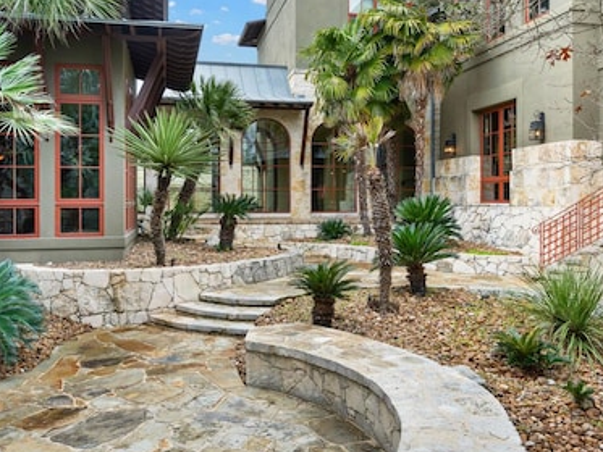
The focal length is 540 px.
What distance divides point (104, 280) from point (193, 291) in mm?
1296

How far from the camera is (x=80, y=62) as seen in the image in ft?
30.4

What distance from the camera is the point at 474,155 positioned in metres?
14.0

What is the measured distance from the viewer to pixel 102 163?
31.4 ft

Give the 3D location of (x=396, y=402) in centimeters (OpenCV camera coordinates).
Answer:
(64, 118, 368)

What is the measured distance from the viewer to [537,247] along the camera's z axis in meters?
11.0

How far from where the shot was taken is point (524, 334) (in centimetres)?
519

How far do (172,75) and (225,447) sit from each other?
9.80 meters

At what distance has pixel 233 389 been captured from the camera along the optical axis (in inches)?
203

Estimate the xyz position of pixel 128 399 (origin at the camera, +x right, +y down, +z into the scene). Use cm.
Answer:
(-155, 155, 486)

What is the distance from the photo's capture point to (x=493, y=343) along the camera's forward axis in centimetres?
565

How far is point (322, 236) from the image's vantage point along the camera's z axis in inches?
564

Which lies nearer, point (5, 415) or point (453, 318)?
point (5, 415)

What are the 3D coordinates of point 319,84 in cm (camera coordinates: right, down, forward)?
(46, -366, 1362)

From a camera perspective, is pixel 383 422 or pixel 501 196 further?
pixel 501 196

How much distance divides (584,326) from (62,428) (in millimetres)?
4891

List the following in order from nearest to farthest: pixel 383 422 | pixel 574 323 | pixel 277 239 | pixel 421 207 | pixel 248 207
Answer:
1. pixel 383 422
2. pixel 574 323
3. pixel 421 207
4. pixel 248 207
5. pixel 277 239

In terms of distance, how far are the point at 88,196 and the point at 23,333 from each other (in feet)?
13.3

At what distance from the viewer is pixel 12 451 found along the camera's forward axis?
3.88m

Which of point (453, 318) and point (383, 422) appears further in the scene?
point (453, 318)

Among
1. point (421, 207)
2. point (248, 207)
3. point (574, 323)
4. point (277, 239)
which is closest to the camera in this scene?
point (574, 323)

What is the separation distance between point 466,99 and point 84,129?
32.3 ft

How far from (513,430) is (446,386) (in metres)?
0.72
